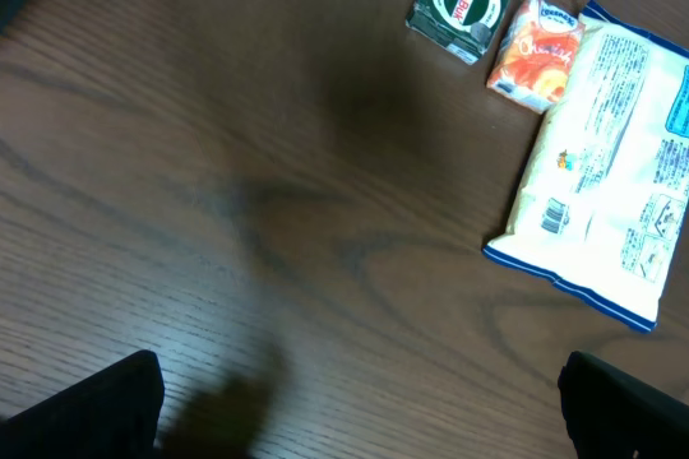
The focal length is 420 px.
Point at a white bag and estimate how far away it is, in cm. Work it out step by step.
Pixel: (588, 237)
Endpoints: (540, 134), (687, 195)
Size in the image = √((687 − 540)² + (195 − 134)²) = 159 px
True size ≈ 11.5 cm
Depth = focal length × true size / size in the image = 420 × 11.5 / 159 = 30.4 cm
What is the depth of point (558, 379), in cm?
32.4
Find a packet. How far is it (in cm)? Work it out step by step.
Pixel: (540, 43)
Endpoints: (504, 39), (570, 70)
Size in the image = √((570 − 504)² + (70 − 39)²) = 73 px
True size ≈ 5.3 cm
Depth = focal length × true size / size in the image = 420 × 5.3 / 73 = 30.5 cm
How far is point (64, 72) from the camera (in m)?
0.250
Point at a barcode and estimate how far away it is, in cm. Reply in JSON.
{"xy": [554, 216], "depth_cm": 29.5}
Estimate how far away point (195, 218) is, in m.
0.264
